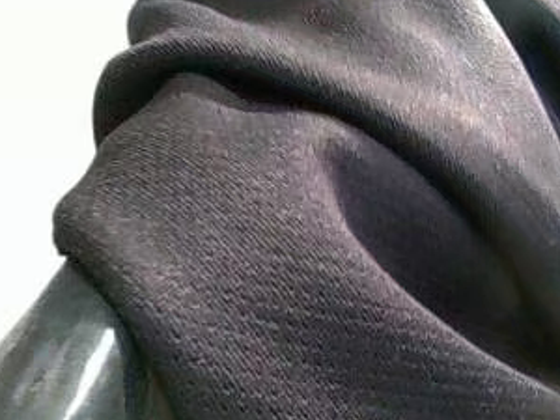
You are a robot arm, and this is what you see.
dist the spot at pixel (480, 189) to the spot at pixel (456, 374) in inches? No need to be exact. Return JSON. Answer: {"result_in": 1}
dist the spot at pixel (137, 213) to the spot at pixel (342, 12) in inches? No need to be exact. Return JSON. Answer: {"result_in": 2}
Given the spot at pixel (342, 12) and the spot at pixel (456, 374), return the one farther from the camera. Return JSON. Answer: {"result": "spot at pixel (342, 12)"}
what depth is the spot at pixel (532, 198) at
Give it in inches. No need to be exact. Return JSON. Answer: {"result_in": 4}
